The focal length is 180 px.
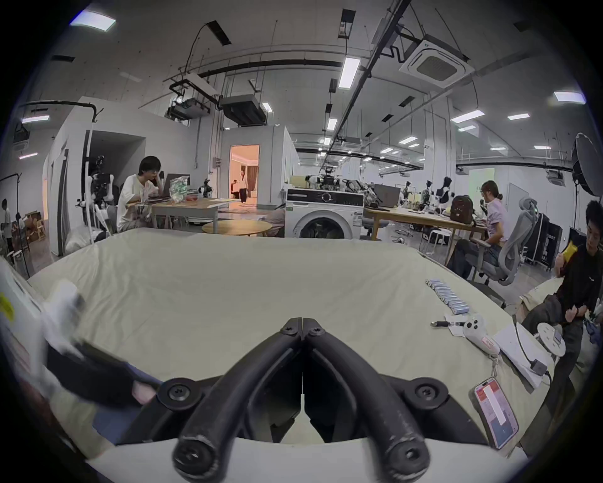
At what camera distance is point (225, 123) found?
17.650 ft

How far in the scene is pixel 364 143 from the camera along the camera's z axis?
745.8cm

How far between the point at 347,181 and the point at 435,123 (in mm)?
6151

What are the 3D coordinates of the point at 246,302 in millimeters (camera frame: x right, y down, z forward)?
(-135, 149, 407)

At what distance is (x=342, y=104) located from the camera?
6.234m

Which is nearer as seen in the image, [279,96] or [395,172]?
[279,96]

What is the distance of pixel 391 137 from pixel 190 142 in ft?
27.777

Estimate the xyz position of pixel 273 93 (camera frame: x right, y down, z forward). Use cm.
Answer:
(-115.6, -615.3, 571.7)

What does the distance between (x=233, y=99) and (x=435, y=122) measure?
21.835 feet

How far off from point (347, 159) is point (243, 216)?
546.1 cm

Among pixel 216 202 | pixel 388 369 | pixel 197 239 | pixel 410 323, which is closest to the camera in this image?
pixel 388 369

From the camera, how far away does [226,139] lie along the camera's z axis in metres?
5.434

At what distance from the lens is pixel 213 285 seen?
461 millimetres

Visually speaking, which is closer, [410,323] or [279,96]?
[410,323]

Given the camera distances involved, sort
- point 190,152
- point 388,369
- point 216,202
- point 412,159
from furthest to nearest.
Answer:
point 412,159
point 190,152
point 216,202
point 388,369

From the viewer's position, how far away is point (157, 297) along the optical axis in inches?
14.07

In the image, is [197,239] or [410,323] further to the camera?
[197,239]

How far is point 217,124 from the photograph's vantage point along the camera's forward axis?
4.891m

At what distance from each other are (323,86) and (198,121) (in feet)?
15.923

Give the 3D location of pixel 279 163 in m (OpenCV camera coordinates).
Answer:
(-0.772, -2.686, 5.749)

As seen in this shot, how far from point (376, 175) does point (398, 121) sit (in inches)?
105.58

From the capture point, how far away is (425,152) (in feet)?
16.407

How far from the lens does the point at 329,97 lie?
19.380ft
